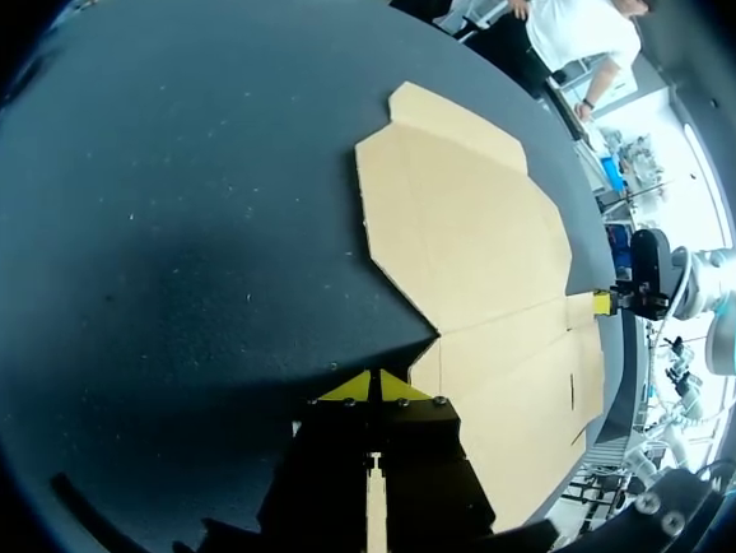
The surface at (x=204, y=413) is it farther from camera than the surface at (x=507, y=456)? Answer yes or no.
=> No
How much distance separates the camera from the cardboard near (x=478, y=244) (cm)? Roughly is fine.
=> 16
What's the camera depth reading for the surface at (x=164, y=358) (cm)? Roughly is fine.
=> 8
